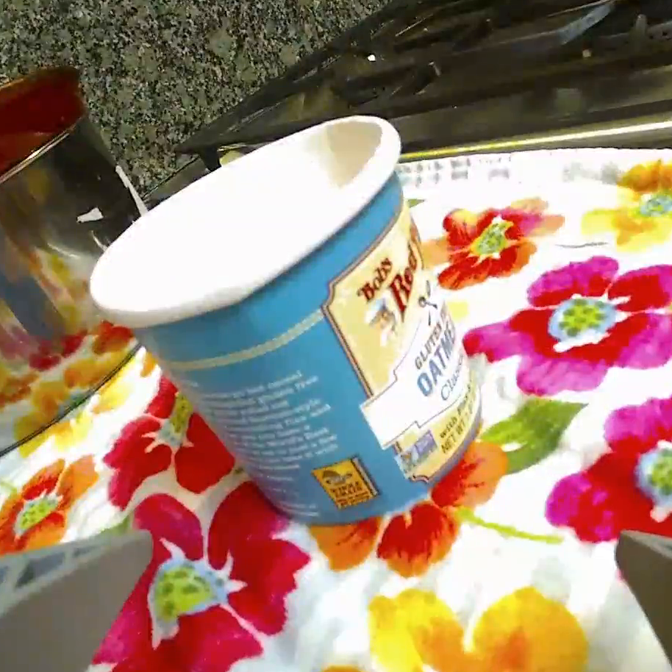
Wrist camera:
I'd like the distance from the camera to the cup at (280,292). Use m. The camera sees the cup at (280,292) at a depth of 0.147 meters.
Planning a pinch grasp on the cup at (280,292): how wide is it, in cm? To fit around the cup at (280,292), the fingers should spread 6.9 centimeters.
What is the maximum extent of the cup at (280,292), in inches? The true length of the cup at (280,292), not its pixel size, is 4.4 inches.
